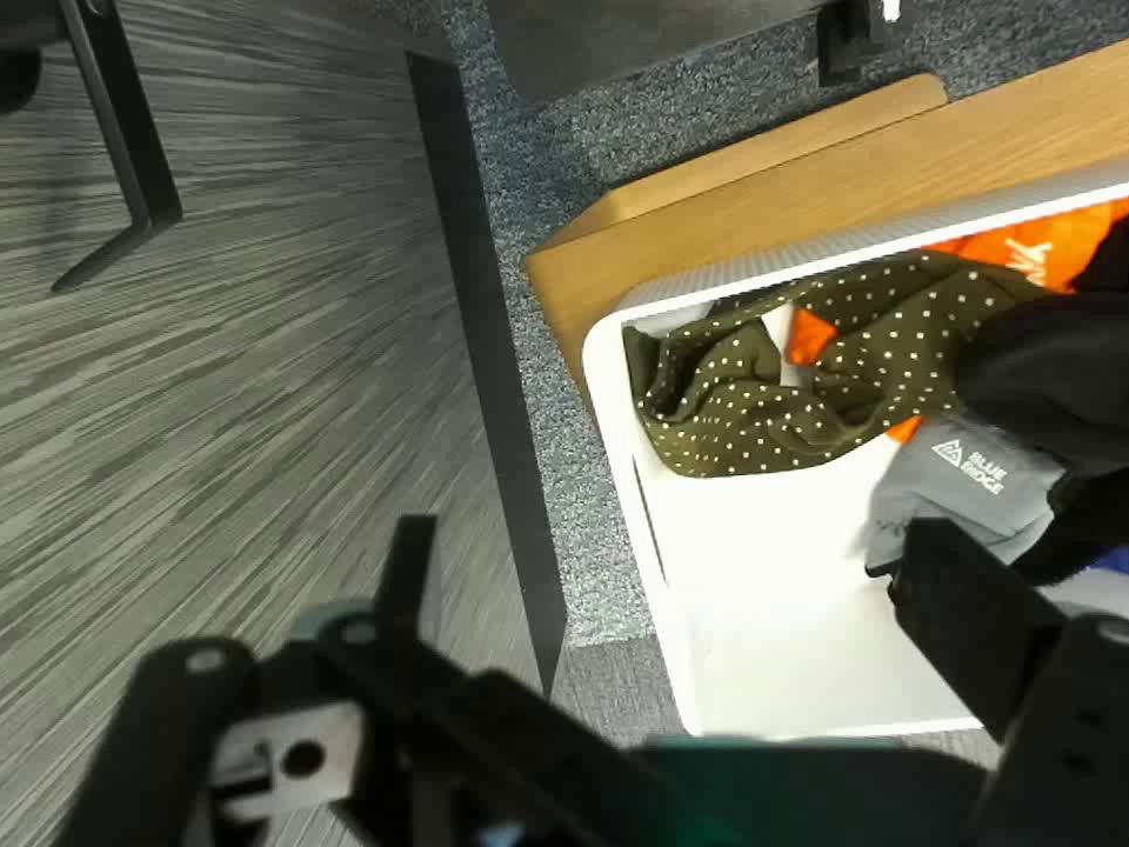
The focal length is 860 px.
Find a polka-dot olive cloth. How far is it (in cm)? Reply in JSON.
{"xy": [734, 425], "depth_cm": 58.1}
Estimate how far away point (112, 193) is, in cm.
45.3
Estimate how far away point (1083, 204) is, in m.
0.404
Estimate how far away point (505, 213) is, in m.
1.310
